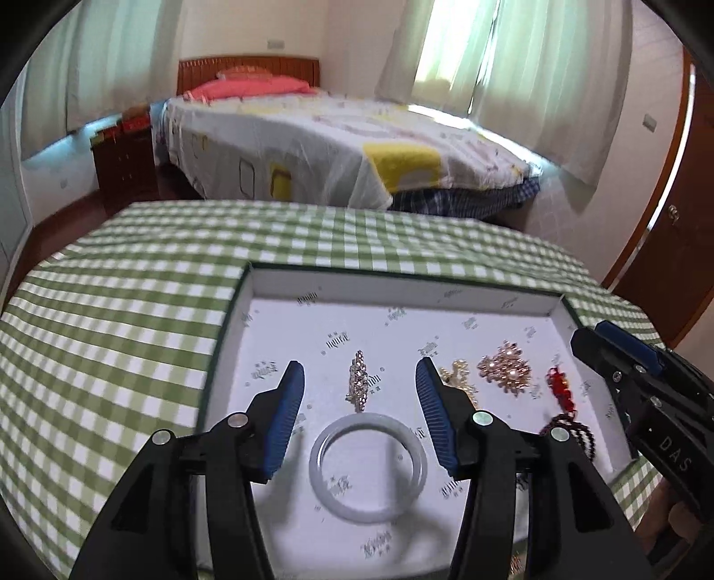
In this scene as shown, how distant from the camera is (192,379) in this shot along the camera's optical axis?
15.9 cm

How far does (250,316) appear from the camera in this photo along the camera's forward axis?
0.206 meters

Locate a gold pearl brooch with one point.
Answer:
(507, 368)

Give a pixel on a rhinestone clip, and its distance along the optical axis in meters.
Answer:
(359,378), 0.183 meters

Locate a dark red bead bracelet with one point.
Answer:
(591, 441)

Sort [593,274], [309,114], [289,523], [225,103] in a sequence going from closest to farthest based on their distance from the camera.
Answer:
[289,523] → [309,114] → [225,103] → [593,274]

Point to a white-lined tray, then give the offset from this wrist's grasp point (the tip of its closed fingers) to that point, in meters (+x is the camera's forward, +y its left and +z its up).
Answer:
(402, 290), offset (0.101, -0.036, 0.042)

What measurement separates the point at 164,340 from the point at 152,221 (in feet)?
0.851

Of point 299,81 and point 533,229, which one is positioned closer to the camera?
point 533,229

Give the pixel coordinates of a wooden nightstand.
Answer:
(125, 165)

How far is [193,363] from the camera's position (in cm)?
16.8

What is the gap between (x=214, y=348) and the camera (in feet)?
0.476

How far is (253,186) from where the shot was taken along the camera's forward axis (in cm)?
64.0

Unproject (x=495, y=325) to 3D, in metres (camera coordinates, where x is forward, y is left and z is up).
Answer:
(0.246, -0.132, -0.026)

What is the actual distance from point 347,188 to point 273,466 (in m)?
0.435

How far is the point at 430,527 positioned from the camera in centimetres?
11.5

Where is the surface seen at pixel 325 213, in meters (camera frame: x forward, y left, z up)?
(0.359, 0.048, 0.116)

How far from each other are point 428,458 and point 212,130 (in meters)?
1.071

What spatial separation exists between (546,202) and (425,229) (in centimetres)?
146.1

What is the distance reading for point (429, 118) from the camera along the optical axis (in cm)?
125.2

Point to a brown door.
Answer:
(670, 223)

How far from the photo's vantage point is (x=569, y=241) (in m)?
1.296

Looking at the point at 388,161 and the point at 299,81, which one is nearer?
the point at 388,161
